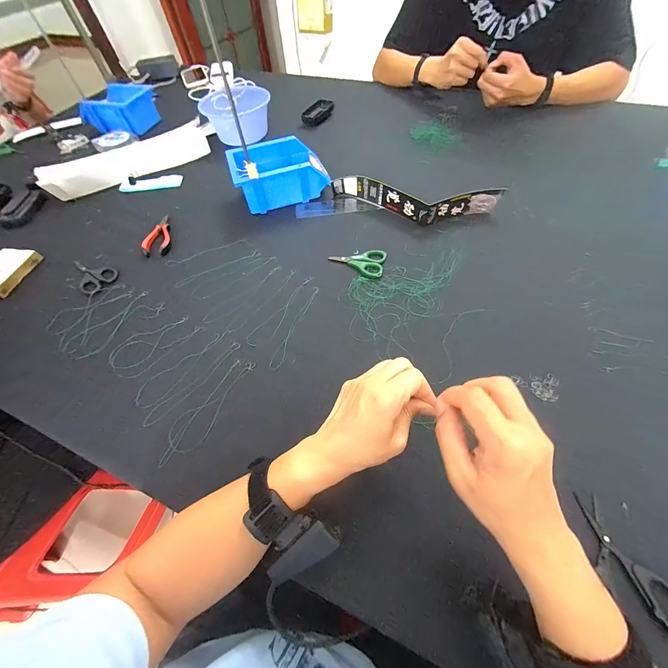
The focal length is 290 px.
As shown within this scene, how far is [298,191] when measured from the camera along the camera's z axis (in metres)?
0.580

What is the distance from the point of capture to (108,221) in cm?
59.1

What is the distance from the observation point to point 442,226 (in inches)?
21.23

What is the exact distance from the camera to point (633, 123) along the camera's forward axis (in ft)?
2.184

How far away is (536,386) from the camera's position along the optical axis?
1.231ft

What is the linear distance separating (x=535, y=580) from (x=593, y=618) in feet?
0.109

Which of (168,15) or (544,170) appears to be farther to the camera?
(168,15)

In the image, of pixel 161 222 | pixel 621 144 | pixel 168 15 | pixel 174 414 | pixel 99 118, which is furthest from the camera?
pixel 168 15

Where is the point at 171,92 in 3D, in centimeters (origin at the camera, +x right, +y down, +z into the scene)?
(-57.9, -86.3, 103.8)

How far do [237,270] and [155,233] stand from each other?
19.7cm

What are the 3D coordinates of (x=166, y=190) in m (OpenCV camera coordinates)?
(-0.375, -0.321, 0.651)

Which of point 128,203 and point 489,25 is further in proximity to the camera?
point 489,25

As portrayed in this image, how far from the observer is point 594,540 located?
0.288 meters

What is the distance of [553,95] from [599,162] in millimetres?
241

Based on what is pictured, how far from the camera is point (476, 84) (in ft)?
2.294

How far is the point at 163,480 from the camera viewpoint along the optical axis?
1.099 feet

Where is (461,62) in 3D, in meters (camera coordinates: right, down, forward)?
(0.301, -0.638, 0.682)

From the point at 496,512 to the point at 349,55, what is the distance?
2114mm

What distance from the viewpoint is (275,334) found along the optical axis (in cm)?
43.7

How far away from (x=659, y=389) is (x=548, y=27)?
94.9 cm

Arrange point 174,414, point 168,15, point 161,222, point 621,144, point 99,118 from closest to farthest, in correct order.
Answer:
point 174,414 < point 161,222 < point 621,144 < point 99,118 < point 168,15

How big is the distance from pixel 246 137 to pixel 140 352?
22.99 inches

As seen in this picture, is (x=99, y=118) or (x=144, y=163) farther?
(x=99, y=118)
